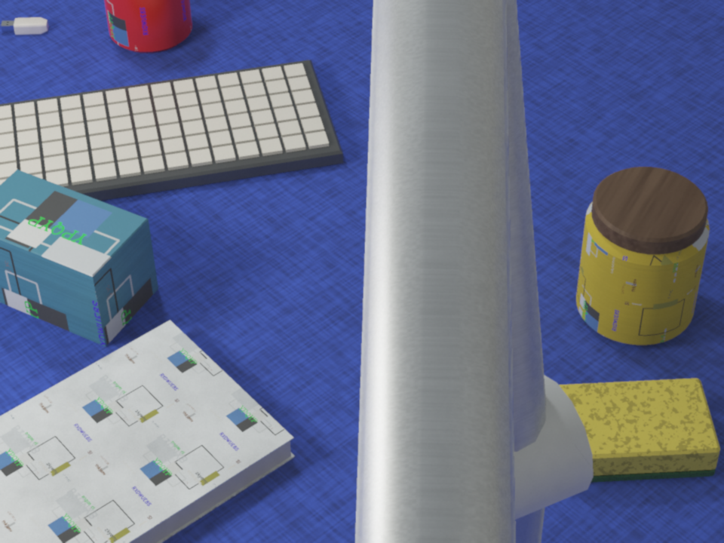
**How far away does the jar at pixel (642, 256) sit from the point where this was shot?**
1035 millimeters

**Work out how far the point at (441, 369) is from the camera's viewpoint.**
485 millimeters

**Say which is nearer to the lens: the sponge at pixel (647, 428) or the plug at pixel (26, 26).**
the sponge

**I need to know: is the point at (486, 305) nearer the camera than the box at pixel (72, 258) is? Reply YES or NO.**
YES

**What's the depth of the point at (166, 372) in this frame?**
1056 millimeters

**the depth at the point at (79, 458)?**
1003 millimeters

